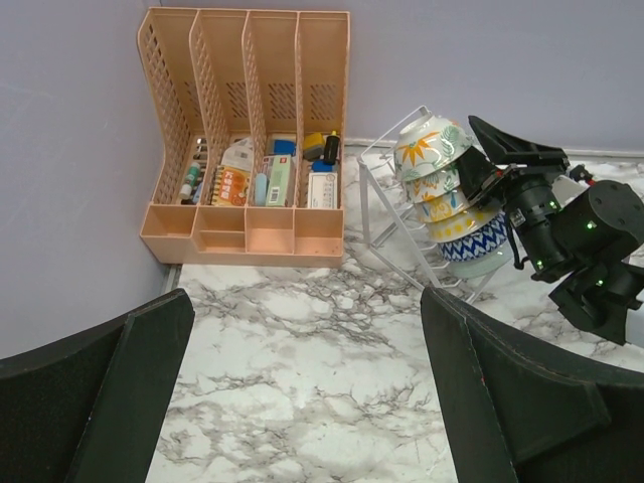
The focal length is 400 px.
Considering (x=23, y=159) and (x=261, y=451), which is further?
(x=261, y=451)

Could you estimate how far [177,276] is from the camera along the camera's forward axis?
699mm

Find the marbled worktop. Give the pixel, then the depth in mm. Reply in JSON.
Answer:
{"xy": [302, 403], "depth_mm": 580}

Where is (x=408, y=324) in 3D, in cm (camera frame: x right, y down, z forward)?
(13.5, 12.7, 64.5)

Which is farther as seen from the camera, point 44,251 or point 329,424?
point 329,424

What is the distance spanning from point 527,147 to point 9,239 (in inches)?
22.03

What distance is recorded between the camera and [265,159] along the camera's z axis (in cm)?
76.7

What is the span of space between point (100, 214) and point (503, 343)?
1.813ft

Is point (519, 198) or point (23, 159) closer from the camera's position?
point (23, 159)

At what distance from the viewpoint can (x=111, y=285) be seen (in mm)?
551

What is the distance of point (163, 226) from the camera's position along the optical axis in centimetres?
68.7

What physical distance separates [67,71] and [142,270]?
30.5 cm

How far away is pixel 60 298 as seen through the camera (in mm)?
449

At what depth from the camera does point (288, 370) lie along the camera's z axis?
23.78 inches

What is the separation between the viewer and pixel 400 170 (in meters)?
0.55

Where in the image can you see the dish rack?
(387, 216)

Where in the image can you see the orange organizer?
(247, 121)

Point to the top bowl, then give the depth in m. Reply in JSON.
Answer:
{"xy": [433, 146], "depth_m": 0.517}

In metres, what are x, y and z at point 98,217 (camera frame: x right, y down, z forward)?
(-0.299, -0.038, 0.515)

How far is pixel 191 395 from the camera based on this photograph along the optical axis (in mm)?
583

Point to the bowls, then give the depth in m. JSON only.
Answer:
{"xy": [448, 206], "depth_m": 0.542}

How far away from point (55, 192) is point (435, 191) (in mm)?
460
